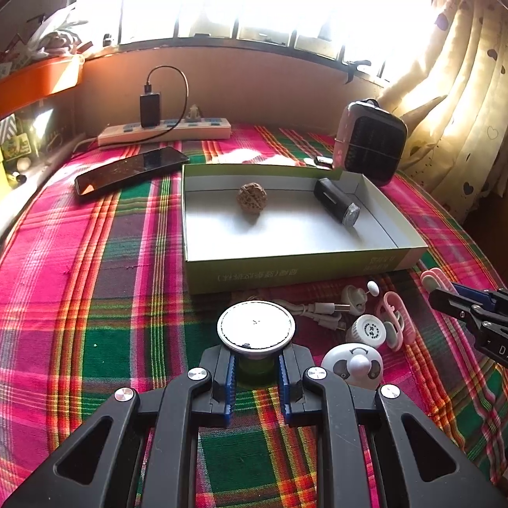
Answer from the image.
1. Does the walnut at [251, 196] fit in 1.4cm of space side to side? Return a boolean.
false
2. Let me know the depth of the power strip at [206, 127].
about 38.1cm
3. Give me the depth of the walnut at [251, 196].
about 23.1cm
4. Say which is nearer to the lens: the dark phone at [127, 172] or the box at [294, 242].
the box
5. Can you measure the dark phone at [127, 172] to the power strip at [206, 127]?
about 19.0cm
